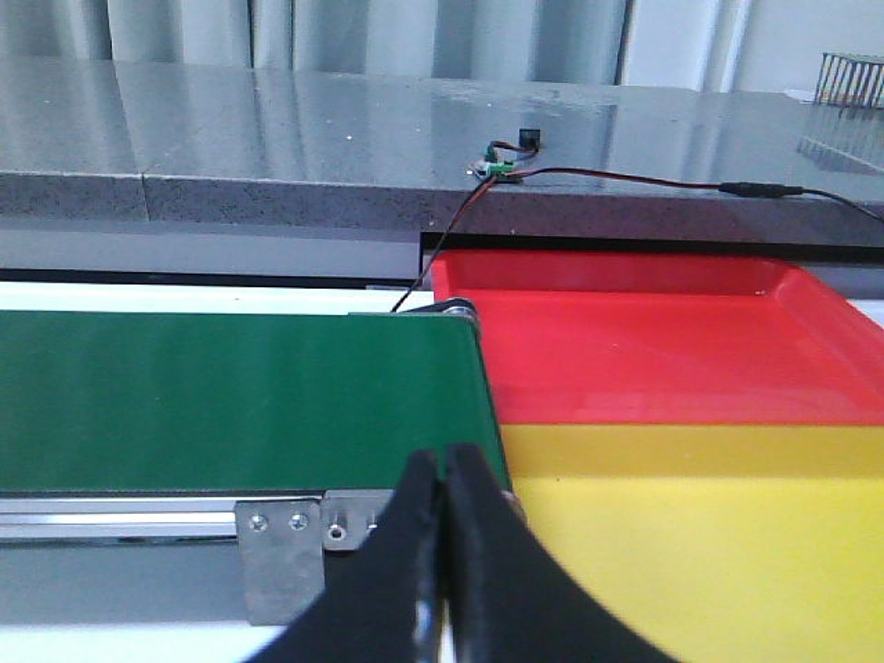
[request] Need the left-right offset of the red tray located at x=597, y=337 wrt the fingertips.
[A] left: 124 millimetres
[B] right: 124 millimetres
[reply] B
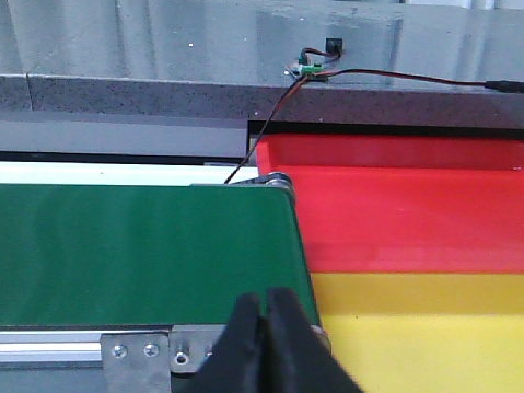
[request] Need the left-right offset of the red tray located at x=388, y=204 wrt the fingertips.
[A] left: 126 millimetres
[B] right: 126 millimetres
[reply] B
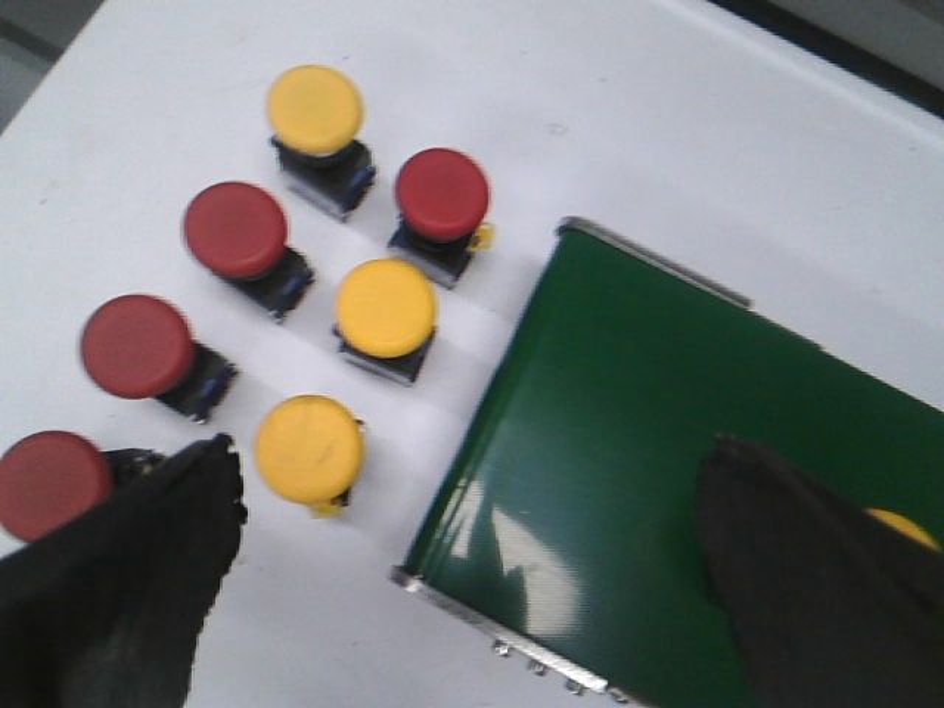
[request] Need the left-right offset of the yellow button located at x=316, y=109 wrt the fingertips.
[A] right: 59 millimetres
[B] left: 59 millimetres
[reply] B
